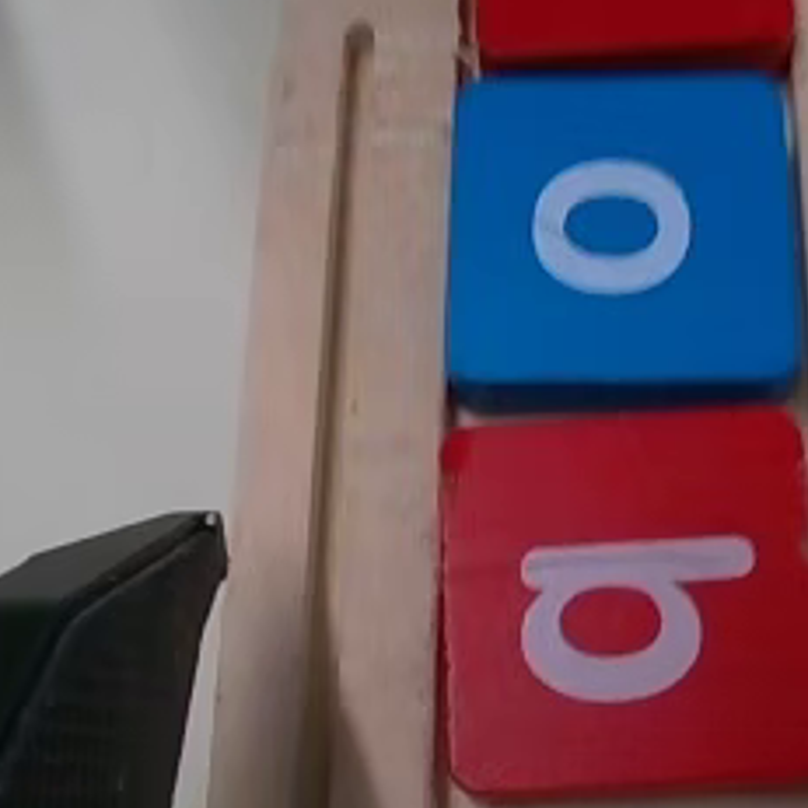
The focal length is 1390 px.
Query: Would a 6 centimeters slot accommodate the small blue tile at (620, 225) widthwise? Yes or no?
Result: yes
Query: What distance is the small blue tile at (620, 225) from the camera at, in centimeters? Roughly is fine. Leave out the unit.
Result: 13
